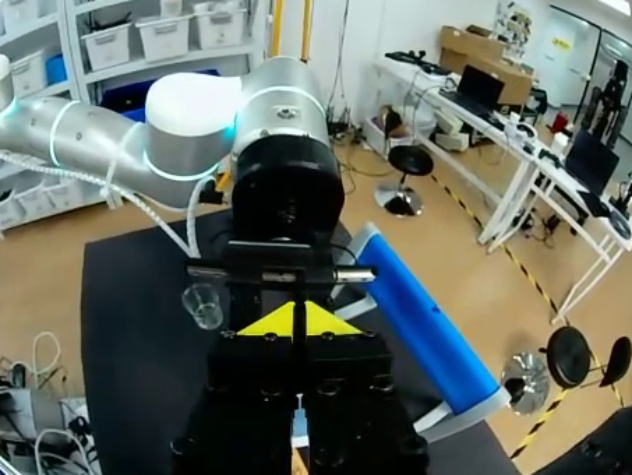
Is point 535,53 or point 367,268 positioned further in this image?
point 535,53

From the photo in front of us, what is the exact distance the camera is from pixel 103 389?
404 mm

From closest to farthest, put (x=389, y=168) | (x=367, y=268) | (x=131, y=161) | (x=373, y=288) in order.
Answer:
(x=367, y=268) → (x=131, y=161) → (x=373, y=288) → (x=389, y=168)

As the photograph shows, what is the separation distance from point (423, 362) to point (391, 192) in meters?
1.893

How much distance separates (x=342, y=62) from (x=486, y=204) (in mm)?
1755

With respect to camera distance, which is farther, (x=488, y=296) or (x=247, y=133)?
(x=488, y=296)

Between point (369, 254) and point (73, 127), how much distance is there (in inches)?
17.14

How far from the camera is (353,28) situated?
205.9cm

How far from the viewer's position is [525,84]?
2.373m

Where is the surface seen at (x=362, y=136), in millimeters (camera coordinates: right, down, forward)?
(444, -947, 2649)

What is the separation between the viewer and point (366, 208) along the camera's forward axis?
2.018 metres

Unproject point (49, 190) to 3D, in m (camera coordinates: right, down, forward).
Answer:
(-1.738, -0.231, 1.319)

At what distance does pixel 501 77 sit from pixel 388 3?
135.8 centimetres

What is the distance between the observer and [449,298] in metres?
1.551

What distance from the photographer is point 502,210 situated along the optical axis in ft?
5.243

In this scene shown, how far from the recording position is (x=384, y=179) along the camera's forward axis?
7.439 feet

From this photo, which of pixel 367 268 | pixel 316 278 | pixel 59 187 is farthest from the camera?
pixel 59 187

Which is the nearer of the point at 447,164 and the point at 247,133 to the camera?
the point at 247,133

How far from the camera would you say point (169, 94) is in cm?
25.2

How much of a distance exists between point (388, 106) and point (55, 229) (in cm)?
280.5

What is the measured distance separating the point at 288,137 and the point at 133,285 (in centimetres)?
59.9

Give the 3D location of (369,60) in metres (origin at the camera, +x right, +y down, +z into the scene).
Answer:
(0.519, -1.626, 2.365)

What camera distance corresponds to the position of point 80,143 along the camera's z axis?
0.885 feet
